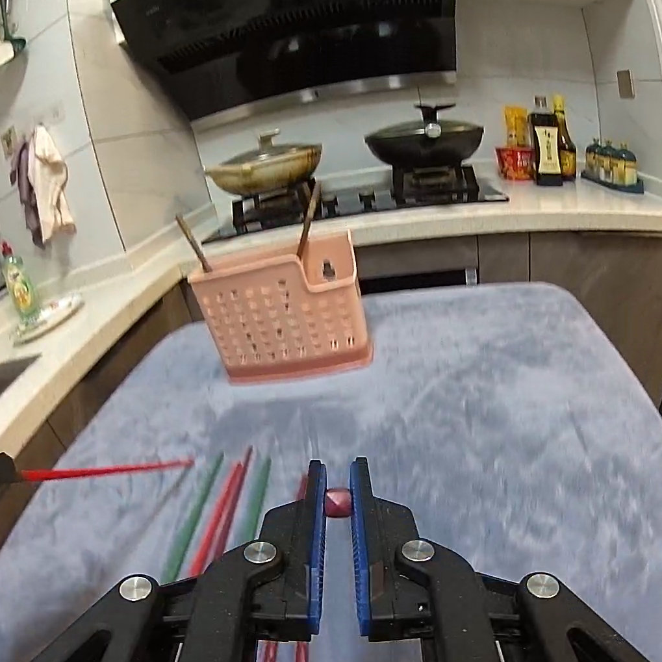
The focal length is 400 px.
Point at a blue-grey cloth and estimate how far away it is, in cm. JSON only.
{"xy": [494, 414], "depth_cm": 35.4}
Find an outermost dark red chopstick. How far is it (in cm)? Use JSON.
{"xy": [180, 464], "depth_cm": 38.7}
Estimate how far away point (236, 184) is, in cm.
92.4
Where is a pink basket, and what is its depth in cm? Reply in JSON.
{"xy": [280, 317], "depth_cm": 43.5}
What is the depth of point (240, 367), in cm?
48.4
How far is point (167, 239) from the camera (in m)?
1.035
